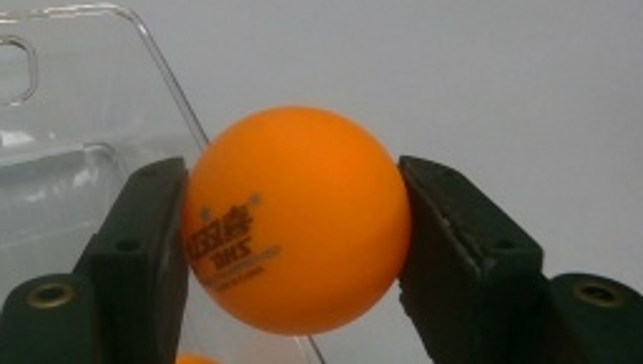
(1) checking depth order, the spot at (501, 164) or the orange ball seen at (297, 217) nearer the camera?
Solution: The orange ball seen at (297, 217)
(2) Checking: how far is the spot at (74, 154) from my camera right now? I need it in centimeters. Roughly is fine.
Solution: ~23 cm
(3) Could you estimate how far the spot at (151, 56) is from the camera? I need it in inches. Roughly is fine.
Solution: ~7 in
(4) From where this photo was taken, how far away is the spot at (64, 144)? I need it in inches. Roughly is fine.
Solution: ~9 in
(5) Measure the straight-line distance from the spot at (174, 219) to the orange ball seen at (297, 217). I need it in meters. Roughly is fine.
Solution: ~0.02 m
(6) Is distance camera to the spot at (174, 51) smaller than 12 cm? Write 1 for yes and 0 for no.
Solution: 0
